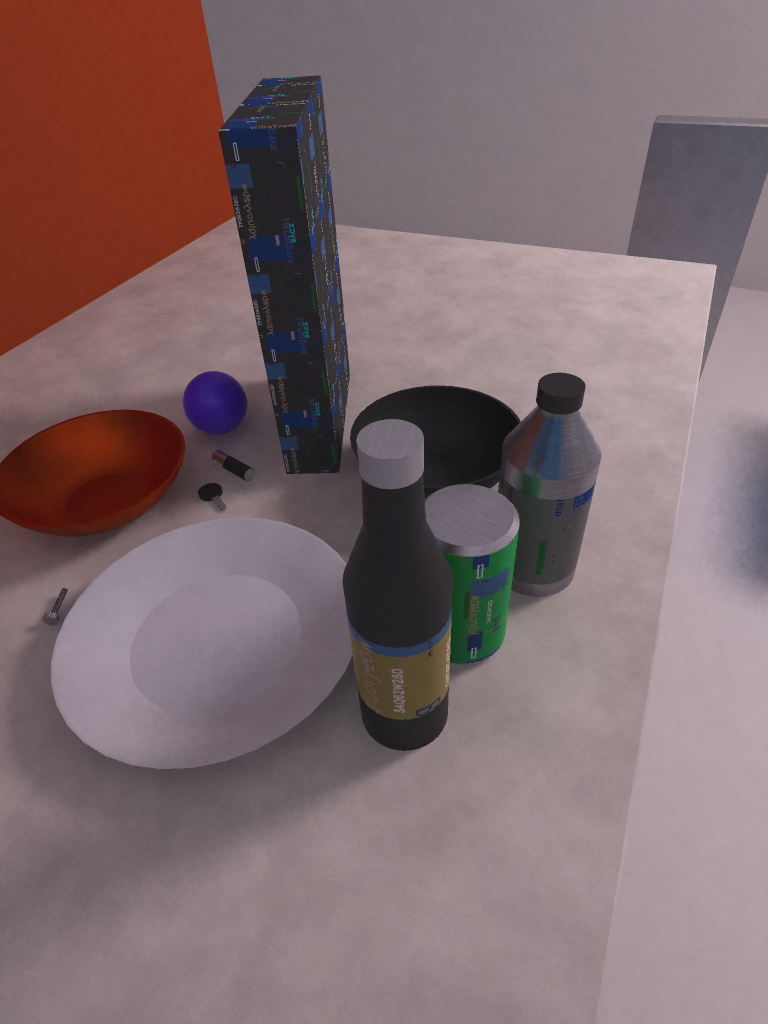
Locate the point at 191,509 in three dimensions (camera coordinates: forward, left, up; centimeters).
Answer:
(60.6, 18.3, 0.2)

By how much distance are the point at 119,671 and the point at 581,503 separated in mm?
355

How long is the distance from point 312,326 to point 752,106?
2.693 meters

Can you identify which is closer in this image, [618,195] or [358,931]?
[358,931]

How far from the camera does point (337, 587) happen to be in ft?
1.642

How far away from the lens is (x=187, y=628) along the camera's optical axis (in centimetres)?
49.7

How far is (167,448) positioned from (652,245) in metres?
1.444

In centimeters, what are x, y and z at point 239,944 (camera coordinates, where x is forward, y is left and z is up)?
(34.4, 7.8, -23.3)

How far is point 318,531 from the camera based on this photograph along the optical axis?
0.575 meters

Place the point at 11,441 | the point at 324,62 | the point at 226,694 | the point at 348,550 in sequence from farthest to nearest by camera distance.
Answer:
the point at 324,62 > the point at 11,441 > the point at 348,550 > the point at 226,694

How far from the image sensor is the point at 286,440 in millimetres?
608

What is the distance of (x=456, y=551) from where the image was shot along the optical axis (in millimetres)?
385

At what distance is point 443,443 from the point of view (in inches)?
25.57

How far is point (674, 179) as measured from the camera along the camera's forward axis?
149.1 centimetres

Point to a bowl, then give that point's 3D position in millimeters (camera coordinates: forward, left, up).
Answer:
(91, 472), at (647, 296, 40)

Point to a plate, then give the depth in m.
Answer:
(203,643), 0.486 m

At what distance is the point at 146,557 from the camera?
0.534m

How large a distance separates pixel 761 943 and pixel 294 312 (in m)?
1.207

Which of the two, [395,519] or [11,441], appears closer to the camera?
[395,519]
